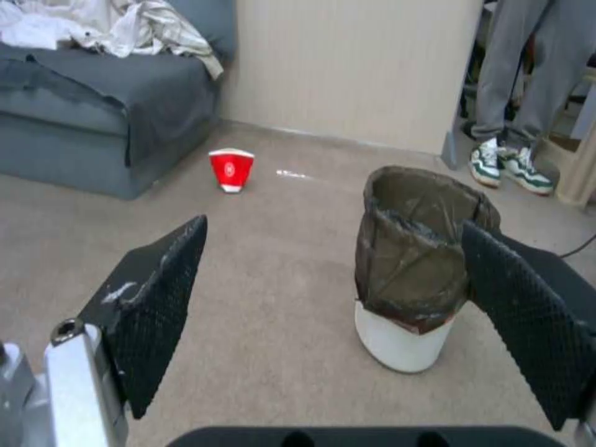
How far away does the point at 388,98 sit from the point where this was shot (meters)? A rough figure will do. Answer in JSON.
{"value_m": 1.5}
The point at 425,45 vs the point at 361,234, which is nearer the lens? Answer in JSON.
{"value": "point at 361,234"}
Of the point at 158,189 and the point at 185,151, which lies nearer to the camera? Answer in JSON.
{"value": "point at 158,189"}
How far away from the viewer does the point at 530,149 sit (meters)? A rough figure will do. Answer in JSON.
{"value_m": 1.4}
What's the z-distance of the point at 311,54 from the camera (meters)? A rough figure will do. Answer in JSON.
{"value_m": 1.4}
